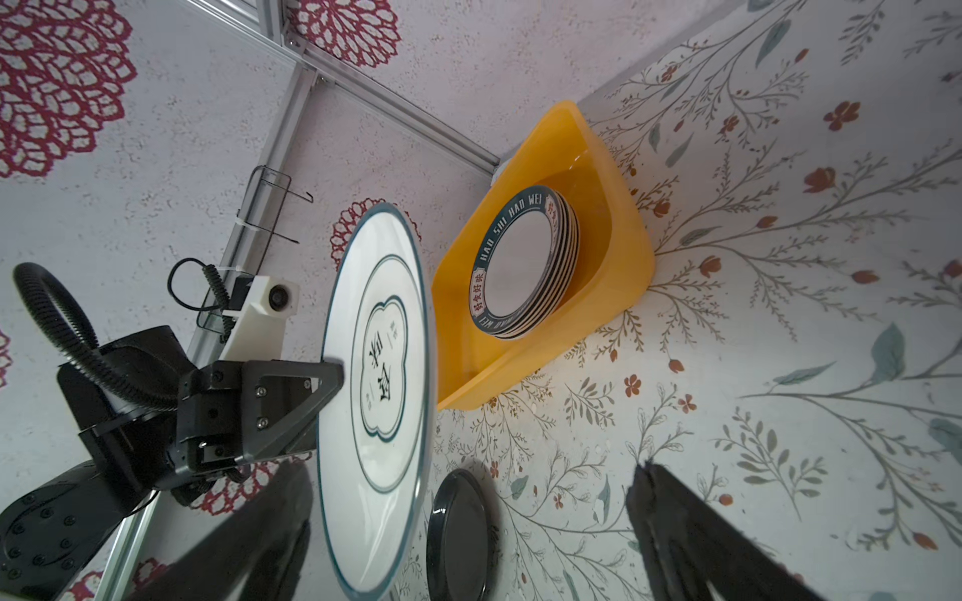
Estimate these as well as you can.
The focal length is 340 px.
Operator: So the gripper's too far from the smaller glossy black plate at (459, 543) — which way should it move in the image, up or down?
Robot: down
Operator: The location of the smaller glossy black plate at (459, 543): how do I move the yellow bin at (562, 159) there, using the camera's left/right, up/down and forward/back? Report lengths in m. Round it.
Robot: 0.13 metres left, 0.44 metres down, 0.01 metres back
